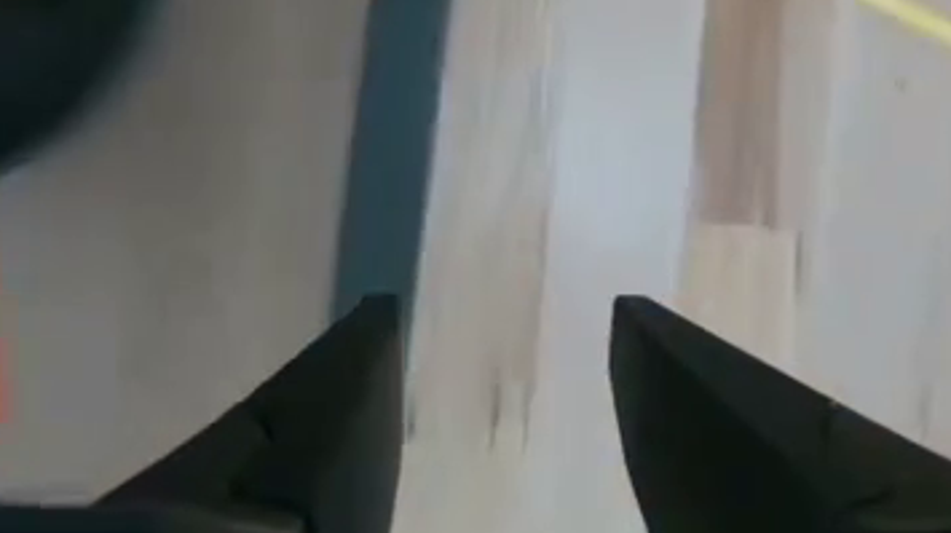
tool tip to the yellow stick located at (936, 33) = 23.6 cm.
